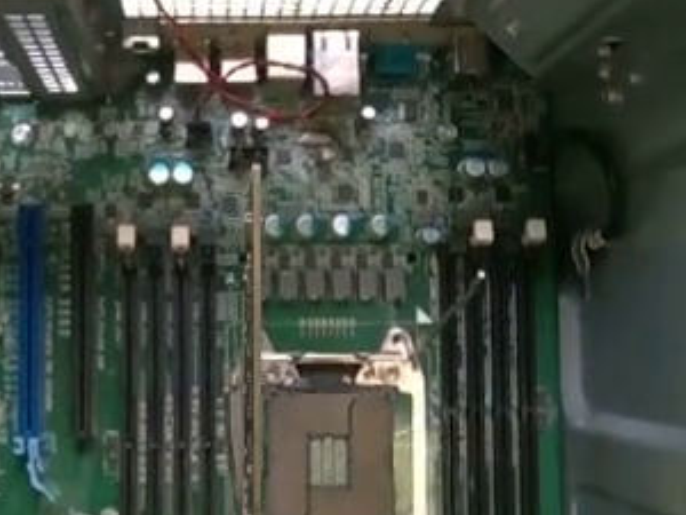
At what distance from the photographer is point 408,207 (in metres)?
0.372

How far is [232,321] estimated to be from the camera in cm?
35.6

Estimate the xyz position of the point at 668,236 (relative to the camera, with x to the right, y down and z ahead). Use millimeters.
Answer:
(99, -6, 299)

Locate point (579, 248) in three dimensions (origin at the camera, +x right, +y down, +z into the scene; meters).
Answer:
(0.088, -0.003, 0.360)

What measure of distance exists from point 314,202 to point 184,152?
0.056 meters

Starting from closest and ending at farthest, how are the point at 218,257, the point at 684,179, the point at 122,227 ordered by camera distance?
the point at 684,179, the point at 122,227, the point at 218,257

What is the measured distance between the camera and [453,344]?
14.46 inches

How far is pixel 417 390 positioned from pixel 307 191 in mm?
90

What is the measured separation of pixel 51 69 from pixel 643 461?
0.243 m

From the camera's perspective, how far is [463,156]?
0.378 metres

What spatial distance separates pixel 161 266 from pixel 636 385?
0.578ft

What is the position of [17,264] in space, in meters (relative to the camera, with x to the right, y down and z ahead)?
(-0.129, 0.002, 0.344)

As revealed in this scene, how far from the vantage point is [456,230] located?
370 mm

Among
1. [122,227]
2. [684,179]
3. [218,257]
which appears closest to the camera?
[684,179]

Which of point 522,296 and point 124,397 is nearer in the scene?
point 124,397

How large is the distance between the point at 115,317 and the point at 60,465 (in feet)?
0.205

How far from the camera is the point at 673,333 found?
296 millimetres

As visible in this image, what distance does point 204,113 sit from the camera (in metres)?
0.361

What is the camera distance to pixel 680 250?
0.290 m

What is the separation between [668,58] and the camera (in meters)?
0.287

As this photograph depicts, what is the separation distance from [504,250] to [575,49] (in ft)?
0.293

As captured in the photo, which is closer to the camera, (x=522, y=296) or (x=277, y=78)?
(x=277, y=78)

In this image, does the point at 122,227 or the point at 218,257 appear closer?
the point at 122,227
